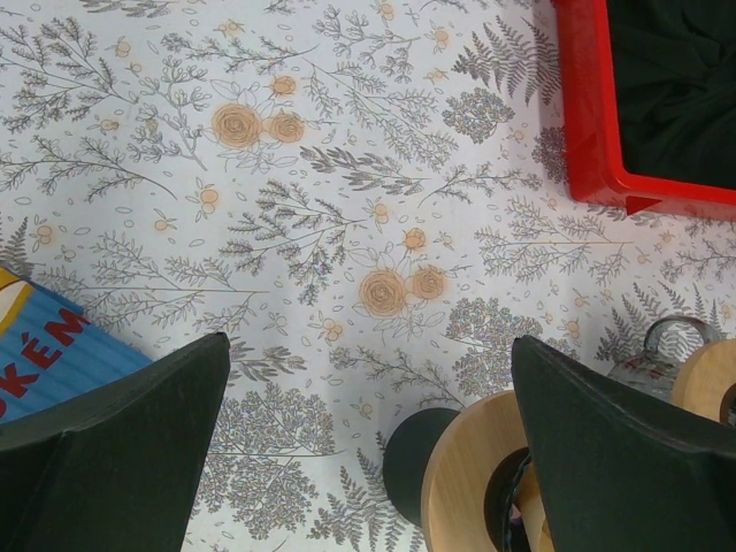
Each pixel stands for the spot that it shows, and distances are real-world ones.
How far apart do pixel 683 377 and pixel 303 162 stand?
330 millimetres

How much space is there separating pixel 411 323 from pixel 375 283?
0.04m

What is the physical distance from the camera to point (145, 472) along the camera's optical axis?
97mm

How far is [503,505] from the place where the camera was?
23.8cm

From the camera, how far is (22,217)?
13.98 inches

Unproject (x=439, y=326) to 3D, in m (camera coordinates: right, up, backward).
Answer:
(0.060, -0.042, -0.411)

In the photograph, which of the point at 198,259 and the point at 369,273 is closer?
the point at 198,259

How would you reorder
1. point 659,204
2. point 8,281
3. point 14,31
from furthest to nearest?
point 659,204 > point 14,31 > point 8,281

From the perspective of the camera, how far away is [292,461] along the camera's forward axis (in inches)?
14.23

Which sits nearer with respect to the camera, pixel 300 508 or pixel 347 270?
pixel 300 508

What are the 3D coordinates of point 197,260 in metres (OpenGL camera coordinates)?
(-0.129, 0.012, -0.377)

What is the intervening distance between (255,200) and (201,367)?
287mm

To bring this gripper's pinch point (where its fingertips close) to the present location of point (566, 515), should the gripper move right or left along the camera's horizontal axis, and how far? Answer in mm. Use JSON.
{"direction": "right", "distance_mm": 43}

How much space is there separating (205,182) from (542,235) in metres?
0.30

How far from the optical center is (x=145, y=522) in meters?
0.10

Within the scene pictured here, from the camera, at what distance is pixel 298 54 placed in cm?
43.5

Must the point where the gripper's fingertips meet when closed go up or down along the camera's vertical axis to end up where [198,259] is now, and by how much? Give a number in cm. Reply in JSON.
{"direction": "up", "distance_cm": 3.3}

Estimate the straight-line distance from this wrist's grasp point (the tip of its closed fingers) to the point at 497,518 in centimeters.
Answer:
15.1

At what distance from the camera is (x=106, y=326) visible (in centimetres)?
35.2

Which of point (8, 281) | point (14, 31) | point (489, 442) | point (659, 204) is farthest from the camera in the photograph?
point (659, 204)

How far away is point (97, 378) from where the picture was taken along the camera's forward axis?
330 mm

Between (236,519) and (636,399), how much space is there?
0.32m

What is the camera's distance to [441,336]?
1.342ft

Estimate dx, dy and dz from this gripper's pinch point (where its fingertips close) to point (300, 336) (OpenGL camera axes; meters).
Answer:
(-0.053, -0.026, -0.234)

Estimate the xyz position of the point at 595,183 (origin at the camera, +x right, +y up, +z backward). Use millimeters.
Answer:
(197, 80, -424)

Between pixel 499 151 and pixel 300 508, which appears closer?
pixel 300 508

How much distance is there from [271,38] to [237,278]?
0.22m
